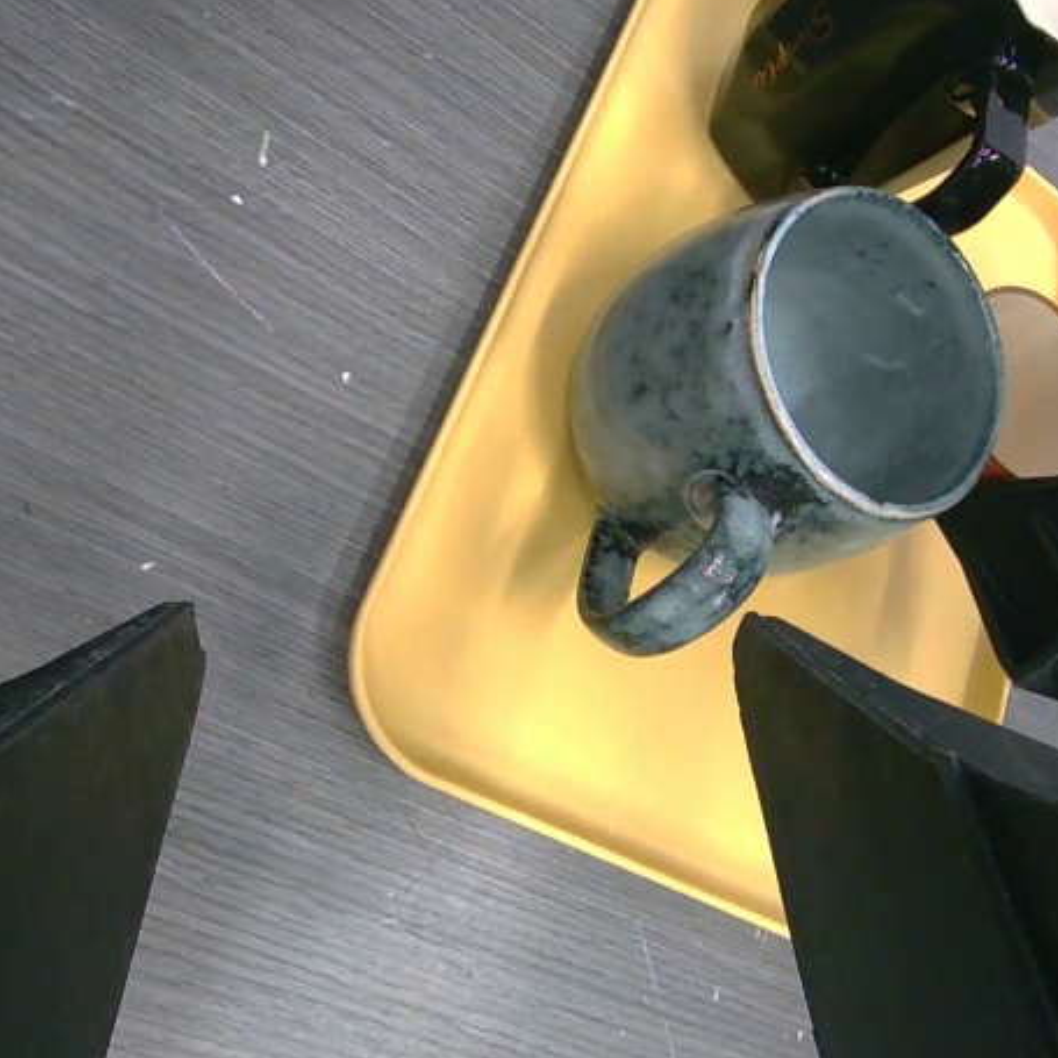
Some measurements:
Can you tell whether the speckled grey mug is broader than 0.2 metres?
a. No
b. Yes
a

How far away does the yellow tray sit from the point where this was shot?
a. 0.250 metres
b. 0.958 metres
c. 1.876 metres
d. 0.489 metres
a

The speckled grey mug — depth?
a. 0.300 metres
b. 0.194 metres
b

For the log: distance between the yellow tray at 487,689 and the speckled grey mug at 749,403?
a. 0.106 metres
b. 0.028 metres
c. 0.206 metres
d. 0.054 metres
a

